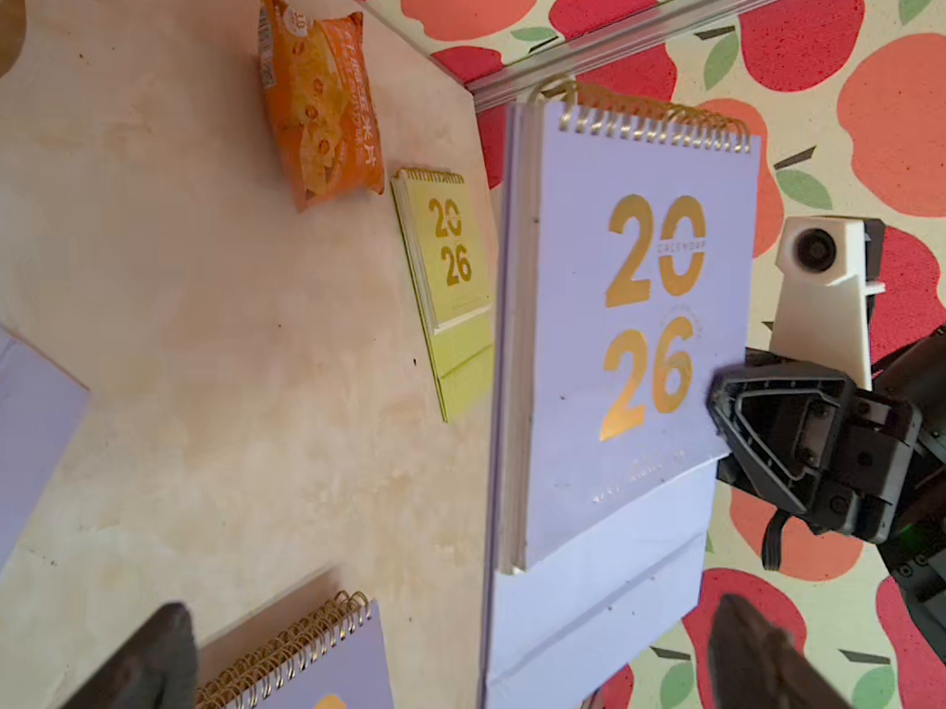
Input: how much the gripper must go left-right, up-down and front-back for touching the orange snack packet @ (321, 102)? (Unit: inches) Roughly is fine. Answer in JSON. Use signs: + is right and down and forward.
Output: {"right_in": -3, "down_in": 0, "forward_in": 13}
